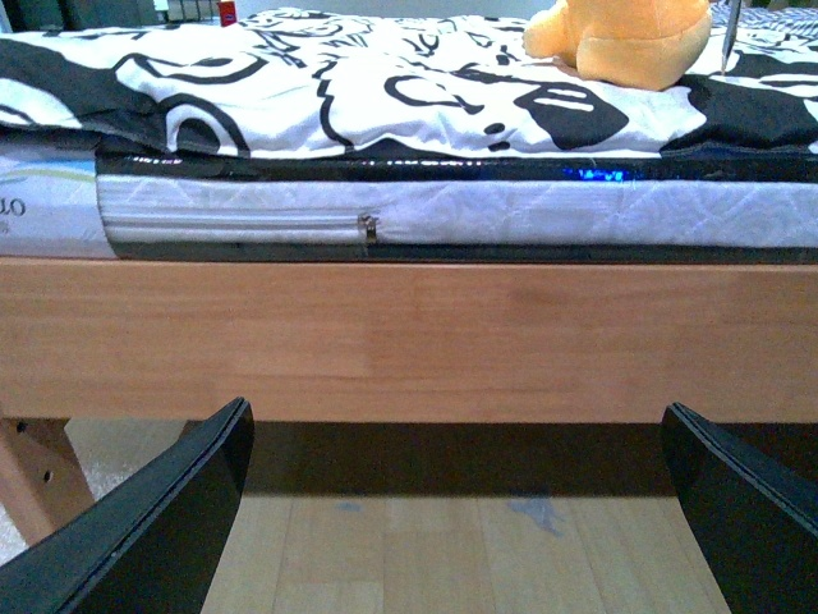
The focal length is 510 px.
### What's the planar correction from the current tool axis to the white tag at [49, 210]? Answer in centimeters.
left 28.3 cm / down 5.5 cm

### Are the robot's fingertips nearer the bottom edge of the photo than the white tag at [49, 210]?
yes

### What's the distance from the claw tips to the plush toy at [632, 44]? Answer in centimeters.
43.8 cm

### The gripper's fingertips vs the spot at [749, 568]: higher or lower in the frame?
higher

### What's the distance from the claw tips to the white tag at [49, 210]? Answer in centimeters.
41.5 cm

